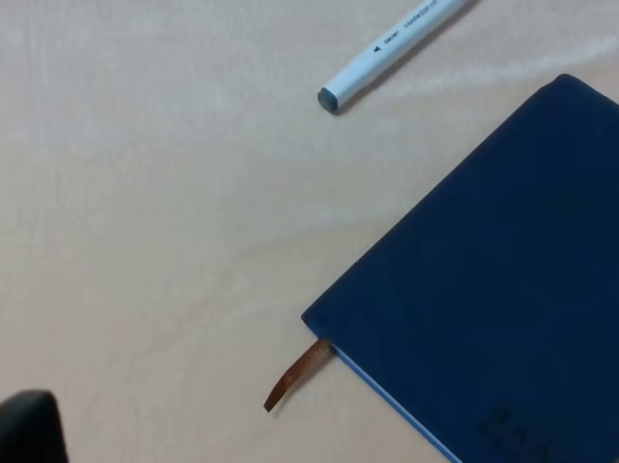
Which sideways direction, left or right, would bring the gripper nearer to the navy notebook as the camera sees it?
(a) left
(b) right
(b) right
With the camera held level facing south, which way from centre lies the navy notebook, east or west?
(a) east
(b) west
(b) west
